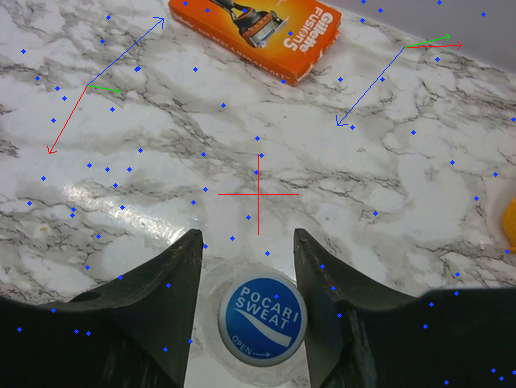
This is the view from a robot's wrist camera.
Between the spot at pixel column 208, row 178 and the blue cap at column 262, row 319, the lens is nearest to the blue cap at column 262, row 319.
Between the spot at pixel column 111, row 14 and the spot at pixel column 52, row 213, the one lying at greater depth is the spot at pixel column 111, row 14.
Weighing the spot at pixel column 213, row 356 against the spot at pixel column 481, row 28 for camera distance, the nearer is the spot at pixel column 213, row 356.
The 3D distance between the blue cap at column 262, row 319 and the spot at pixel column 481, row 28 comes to 41.4 cm.
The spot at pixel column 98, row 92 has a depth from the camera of 35.6 cm.
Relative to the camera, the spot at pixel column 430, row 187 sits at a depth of 33.1 cm.
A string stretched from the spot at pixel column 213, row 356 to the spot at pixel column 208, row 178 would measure 16.8 cm.
